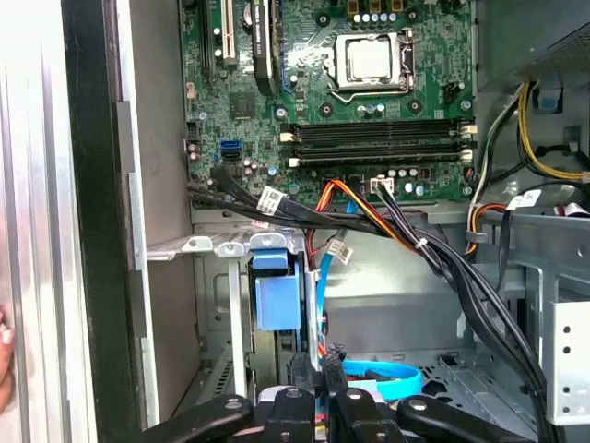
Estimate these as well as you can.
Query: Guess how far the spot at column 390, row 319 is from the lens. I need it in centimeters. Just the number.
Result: 33.9
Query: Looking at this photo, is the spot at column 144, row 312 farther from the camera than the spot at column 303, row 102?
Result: Nope.
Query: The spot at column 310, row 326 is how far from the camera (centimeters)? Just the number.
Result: 19.0
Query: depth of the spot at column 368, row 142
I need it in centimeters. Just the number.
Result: 30.9
